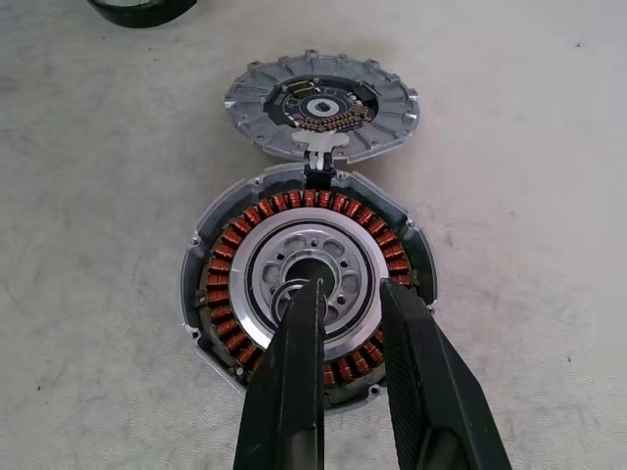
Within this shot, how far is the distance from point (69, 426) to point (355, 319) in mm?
109

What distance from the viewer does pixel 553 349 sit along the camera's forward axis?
158 mm

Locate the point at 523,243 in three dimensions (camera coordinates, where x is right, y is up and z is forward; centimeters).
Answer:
(10.0, -0.3, 17.8)

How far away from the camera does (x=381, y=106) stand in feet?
0.600

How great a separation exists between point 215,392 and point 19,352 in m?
0.077

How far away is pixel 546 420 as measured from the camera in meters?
0.147

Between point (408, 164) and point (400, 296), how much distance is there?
0.118 meters

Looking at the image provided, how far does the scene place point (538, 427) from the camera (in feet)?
0.477

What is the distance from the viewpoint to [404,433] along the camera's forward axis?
7.0cm

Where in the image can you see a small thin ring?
(289, 287)

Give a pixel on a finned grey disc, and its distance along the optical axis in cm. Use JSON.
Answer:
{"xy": [321, 104], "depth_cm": 18.5}

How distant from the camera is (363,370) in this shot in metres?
0.132

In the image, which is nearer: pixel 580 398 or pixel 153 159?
pixel 580 398

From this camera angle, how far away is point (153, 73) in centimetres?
20.7

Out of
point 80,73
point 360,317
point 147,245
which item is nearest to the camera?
point 360,317

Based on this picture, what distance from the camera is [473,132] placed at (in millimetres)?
203

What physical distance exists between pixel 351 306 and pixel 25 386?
123 mm

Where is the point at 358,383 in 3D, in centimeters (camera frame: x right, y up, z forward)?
(1.7, -5.0, 13.2)

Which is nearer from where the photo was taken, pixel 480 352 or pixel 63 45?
pixel 480 352
